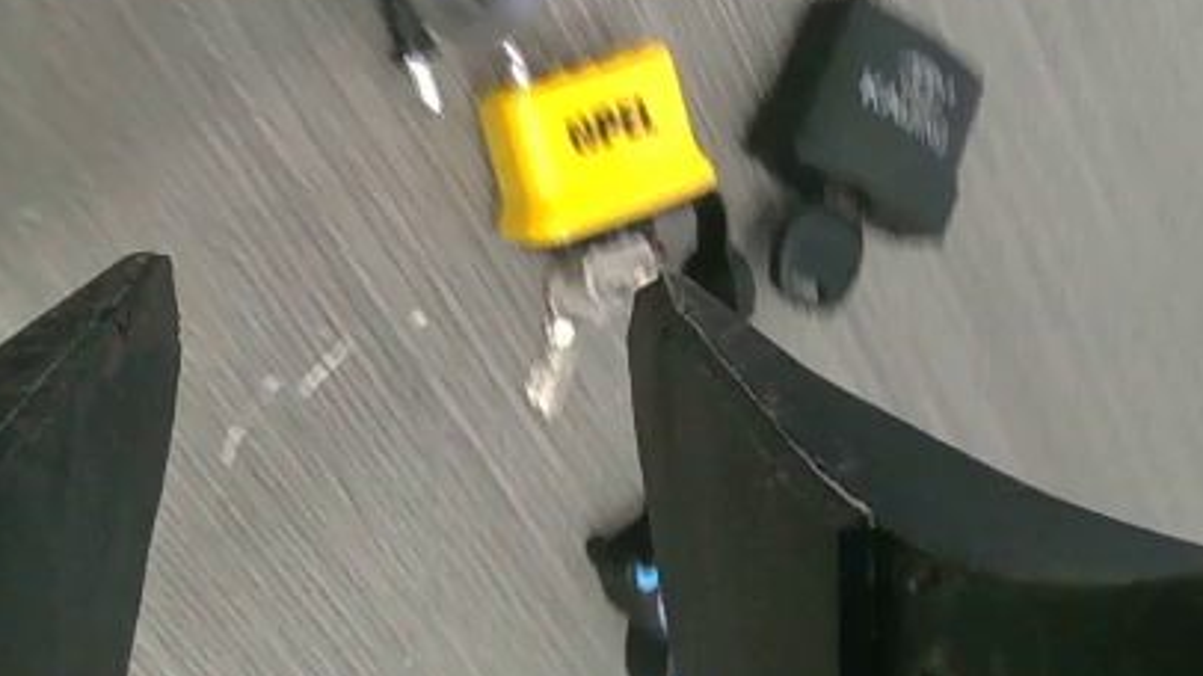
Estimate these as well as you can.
object width the yellow padlock: 4.6 centimetres
